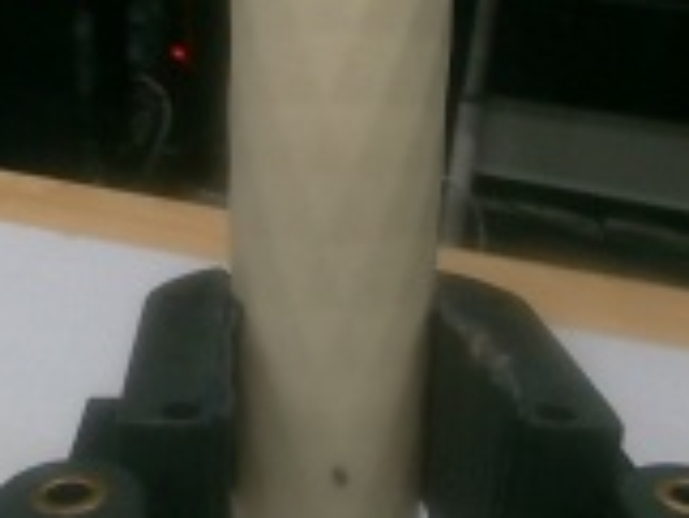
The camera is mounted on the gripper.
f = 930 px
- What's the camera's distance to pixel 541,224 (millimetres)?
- 1750 mm
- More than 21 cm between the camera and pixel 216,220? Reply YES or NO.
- YES
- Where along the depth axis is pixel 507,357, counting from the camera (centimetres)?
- 8.4 cm
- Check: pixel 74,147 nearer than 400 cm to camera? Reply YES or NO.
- YES
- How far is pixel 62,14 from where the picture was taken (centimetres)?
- 157.7 cm
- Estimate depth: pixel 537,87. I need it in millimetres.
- 1633 mm
